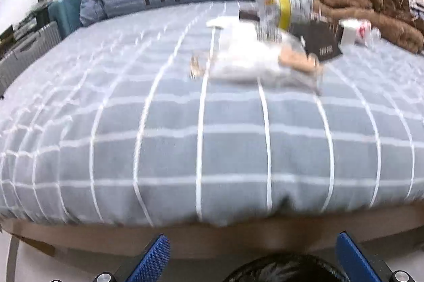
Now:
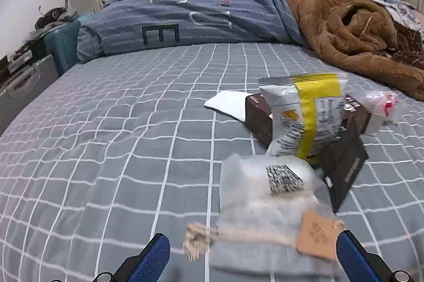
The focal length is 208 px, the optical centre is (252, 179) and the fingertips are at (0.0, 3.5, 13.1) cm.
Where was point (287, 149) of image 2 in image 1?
[270, 25]
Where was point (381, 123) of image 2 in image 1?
[354, 37]
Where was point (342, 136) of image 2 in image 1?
[314, 25]
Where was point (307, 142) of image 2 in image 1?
[284, 20]
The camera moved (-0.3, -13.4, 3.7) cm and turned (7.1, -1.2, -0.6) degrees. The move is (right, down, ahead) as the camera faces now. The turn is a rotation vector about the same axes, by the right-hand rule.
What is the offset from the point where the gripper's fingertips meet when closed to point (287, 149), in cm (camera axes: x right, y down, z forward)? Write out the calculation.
Same point in image 1: (270, 25)
Lens distortion: too large to triangulate
Depth ≈ 18.6 cm
Right of the camera = (x − centre x) × depth ÷ focal length = (287 − 252) × 18.6 ÷ 208 = 3.1 cm
Down from the camera = (y − centre y) × depth ÷ focal length = (149 − 179) × 18.6 ÷ 208 = -2.7 cm
From the fingertips = (right, down, depth) − fingertips = (3.1, -2.7, 18.6) − (0.0, 3.5, 13.1) = (3.1, -6.2, 5.5) cm
Between the fingers? no
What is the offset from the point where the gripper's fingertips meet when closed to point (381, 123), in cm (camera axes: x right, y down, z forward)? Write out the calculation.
Same point in image 1: (354, 37)
Lens distortion: too large to triangulate
Depth ≈ 26.5 cm
Right of the camera ≈ 19.7 cm
Down from the camera ≈ -8.6 cm
From the fingertips = (right, down, depth) − fingertips = (19.7, -8.6, 26.5) − (0.0, 3.5, 13.1) = (19.7, -12.1, 13.4) cm
Between the fingers? no
